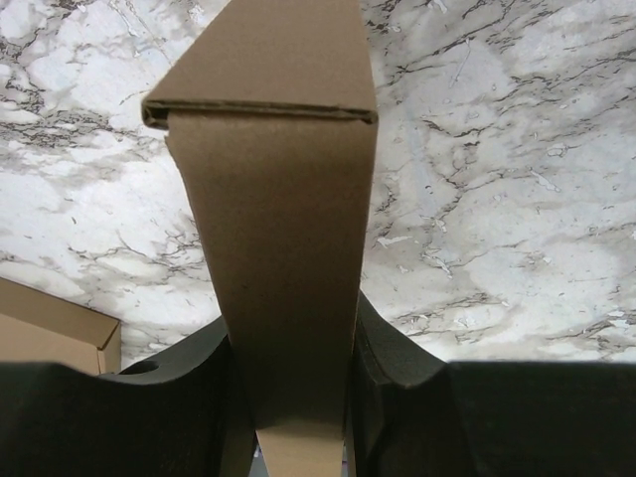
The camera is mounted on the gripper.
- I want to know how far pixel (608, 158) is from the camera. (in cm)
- approximately 17.9 centimeters
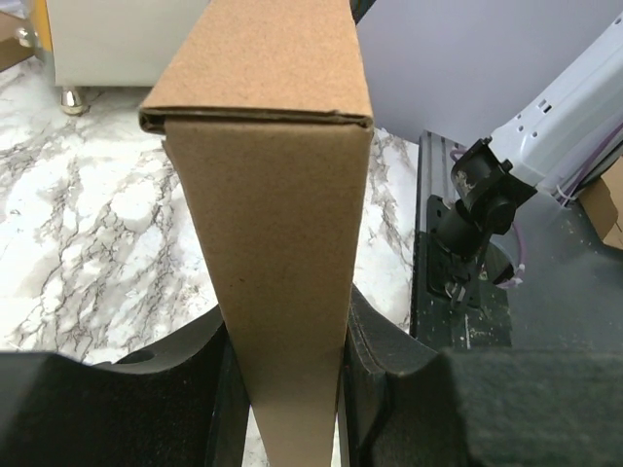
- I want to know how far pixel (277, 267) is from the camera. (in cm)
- approximately 7.0 centimeters
